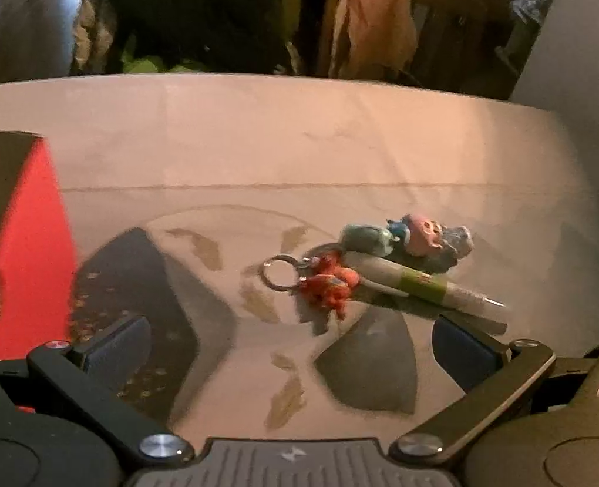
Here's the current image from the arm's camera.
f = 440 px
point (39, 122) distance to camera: 38 centimetres
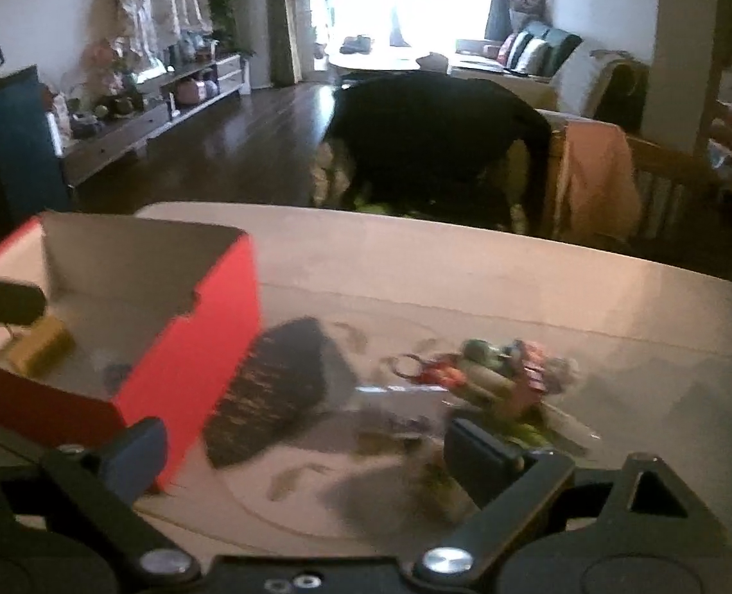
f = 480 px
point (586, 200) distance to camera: 106 centimetres
